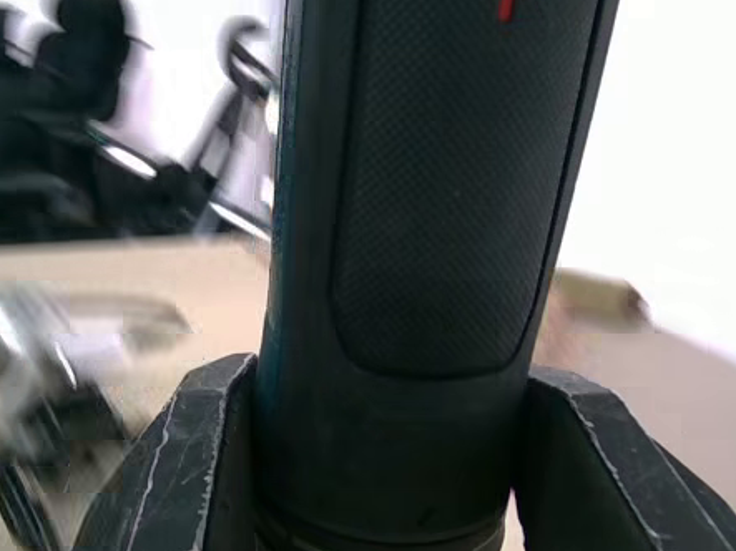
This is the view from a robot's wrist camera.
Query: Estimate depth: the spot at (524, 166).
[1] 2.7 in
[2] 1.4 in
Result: [1] 2.7 in
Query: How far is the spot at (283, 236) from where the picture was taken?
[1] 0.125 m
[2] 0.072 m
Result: [2] 0.072 m
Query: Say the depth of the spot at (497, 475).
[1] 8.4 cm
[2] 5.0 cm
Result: [1] 8.4 cm
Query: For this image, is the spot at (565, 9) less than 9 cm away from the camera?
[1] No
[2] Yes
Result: [2] Yes
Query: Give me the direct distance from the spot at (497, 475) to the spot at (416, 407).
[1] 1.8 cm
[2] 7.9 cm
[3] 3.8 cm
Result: [1] 1.8 cm
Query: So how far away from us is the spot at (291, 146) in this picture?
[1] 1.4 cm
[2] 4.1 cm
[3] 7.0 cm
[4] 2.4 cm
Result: [3] 7.0 cm
